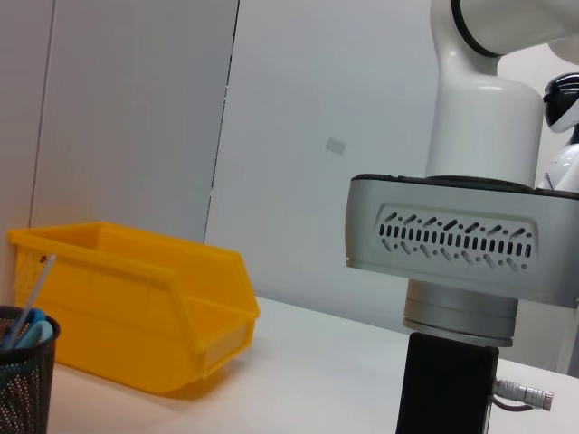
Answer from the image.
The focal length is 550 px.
Question: Could you work out the distance between the surface at (200,273) and the surface at (72,85)? Roughly is fine.
Answer: Around 24 cm.

Question: Measure the surface at (75,70) to the surface at (532,351), straight line. Roughly is fine.
Answer: Around 243 cm.

Question: camera to the surface at (72,85) distance pls
Roughly is fine.
Answer: Around 57 cm.

Question: What distance is the surface at (200,273) from the camera at? Roughly is fine.
Answer: Around 60 cm.

Question: Which is the far one, the surface at (550,352) or the surface at (54,306)?
Answer: The surface at (550,352).

Question: Give me the range from the camera to the surface at (145,276). Roughly is fine.
Answer: Around 48 cm.

Question: How far is the surface at (75,70) from me, looking through this camera? Roughly is fine.
Answer: Around 57 cm.

Question: I'm wondering how far the surface at (54,306) is from the surface at (550,352). Roughly is fine.
Answer: Around 241 cm.

